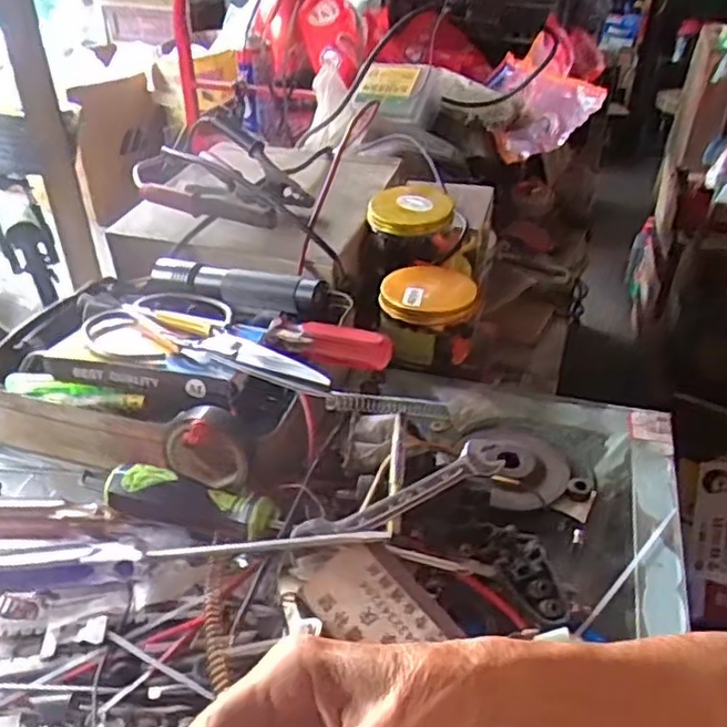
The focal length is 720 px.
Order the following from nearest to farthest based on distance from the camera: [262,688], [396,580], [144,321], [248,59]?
1. [262,688]
2. [396,580]
3. [144,321]
4. [248,59]

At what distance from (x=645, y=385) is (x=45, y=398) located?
1460 millimetres

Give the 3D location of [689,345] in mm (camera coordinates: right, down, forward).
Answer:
(803, -45, 1758)

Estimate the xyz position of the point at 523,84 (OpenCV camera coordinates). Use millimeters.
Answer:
(260, -452, 1159)

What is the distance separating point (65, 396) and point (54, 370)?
0.020 meters

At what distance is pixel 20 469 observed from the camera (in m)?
0.518

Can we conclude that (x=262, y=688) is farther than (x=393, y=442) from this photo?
No

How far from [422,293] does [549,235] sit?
0.602m

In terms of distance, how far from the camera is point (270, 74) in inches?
52.26

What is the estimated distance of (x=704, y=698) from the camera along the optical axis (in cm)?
32.7

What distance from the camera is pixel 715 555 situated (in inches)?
51.48

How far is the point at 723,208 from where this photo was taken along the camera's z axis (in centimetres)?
239.5

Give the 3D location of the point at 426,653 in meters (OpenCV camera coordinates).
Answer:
(0.025, 0.117, 0.288)

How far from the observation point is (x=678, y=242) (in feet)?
7.310

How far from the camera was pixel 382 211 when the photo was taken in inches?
27.49

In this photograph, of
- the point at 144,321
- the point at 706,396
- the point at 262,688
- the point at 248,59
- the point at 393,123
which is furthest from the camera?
the point at 706,396

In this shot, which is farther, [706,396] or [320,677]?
[706,396]

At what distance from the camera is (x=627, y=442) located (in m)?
0.560

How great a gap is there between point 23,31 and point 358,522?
440 mm

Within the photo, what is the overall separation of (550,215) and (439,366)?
61.8 cm

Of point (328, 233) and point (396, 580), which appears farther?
point (328, 233)

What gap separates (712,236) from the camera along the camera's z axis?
7.410 ft

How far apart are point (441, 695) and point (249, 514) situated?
0.181 metres
